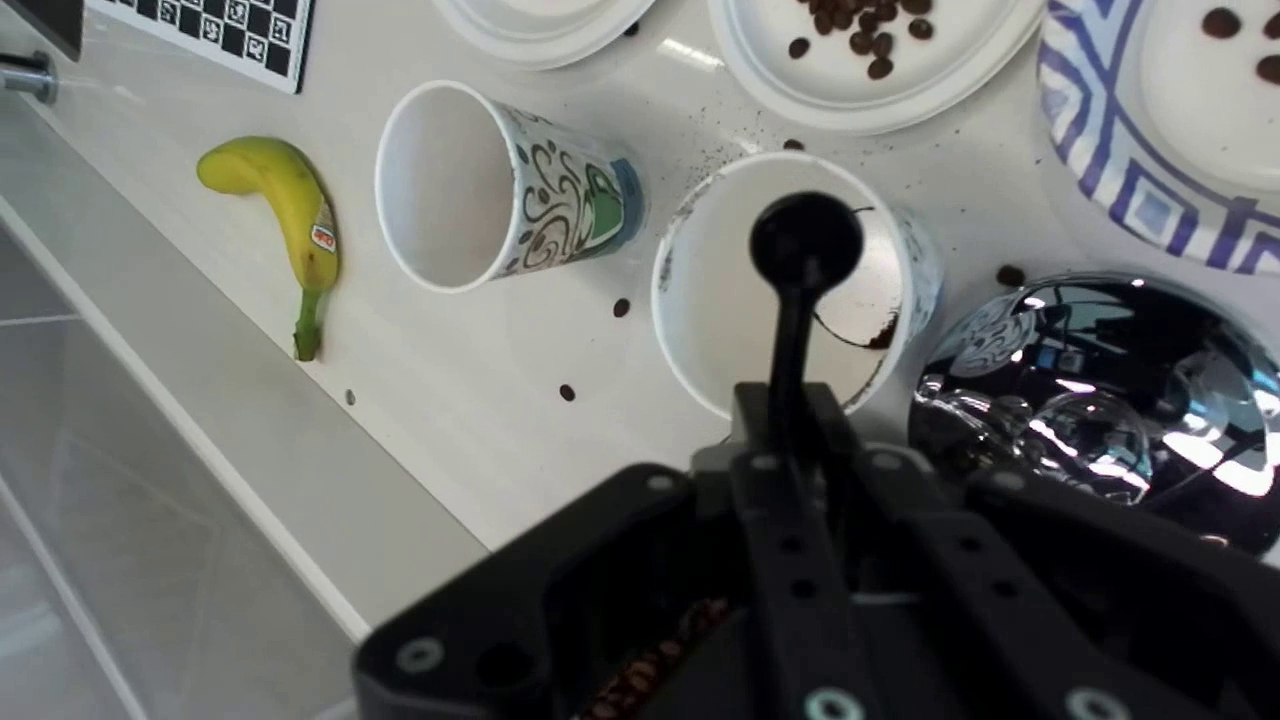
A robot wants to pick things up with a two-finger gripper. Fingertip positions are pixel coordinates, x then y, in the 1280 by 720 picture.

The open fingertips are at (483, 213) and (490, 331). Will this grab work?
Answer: Yes

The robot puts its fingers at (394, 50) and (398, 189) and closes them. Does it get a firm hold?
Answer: No

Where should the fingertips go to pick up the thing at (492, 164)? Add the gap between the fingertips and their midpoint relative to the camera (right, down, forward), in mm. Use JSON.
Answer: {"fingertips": [[528, 300], [534, 86]], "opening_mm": 90, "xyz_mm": [-49, -72, 316]}

